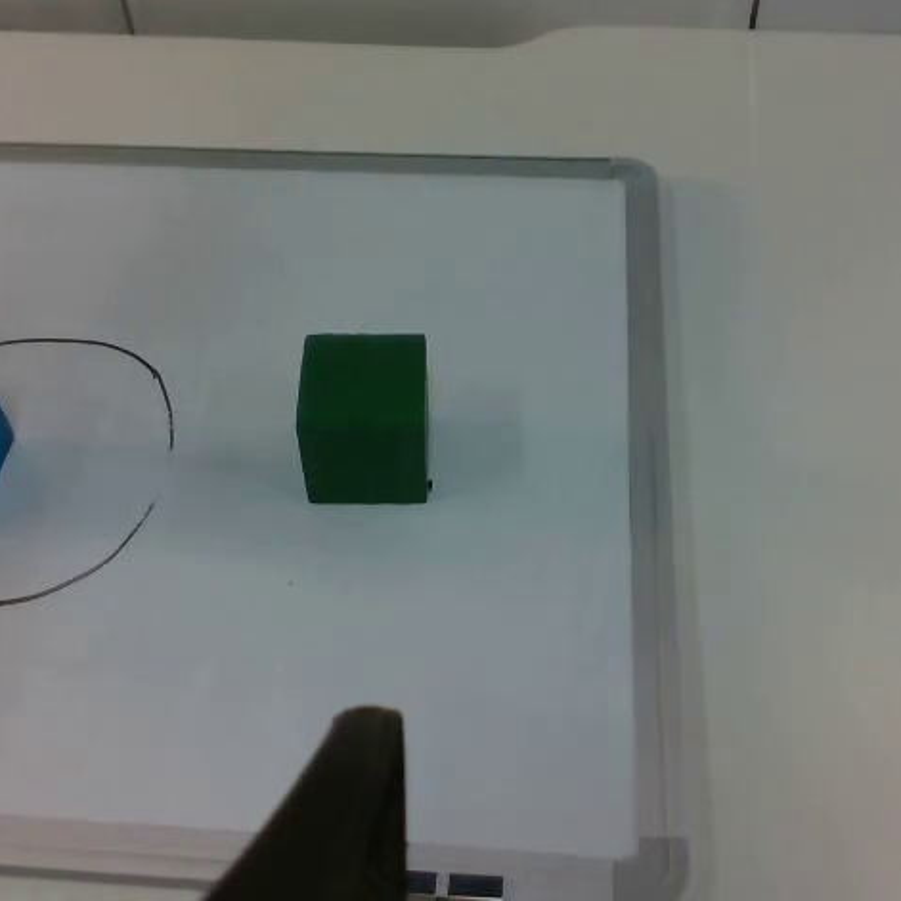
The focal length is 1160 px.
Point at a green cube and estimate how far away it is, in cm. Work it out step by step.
Pixel: (364, 408)
Edge pixels: (362, 335), (362, 502)
Size in pixels = 502 - 335 = 167 px
Physical size ≈ 6.6 cm
Distance = focal length · physical size / size in pixels = 1160 · 6.6 / 167 = 45.8 cm
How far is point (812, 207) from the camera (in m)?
0.583
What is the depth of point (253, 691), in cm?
41.8
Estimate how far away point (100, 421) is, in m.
0.504
